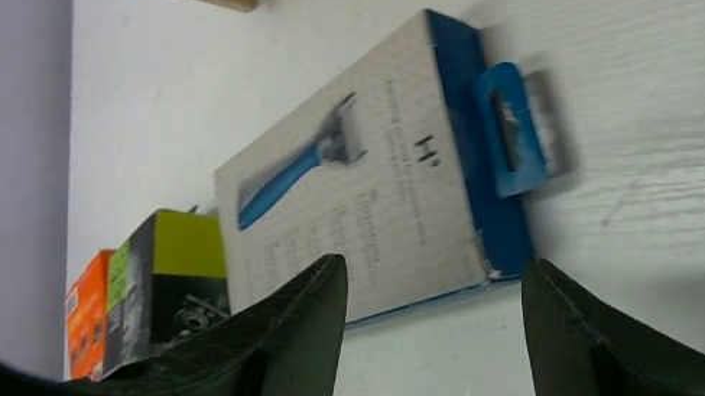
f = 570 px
> How wide is the box at pixel [377, 174], for grasping purposes? Use a full sentence.
Side to side, the width of the box at pixel [377, 174] is about 10.7 cm.
> how far away is the box at pixel [377, 174] from the camera in this shot
Use a full sentence.
By my estimate, the box at pixel [377, 174] is 24.0 cm from the camera.
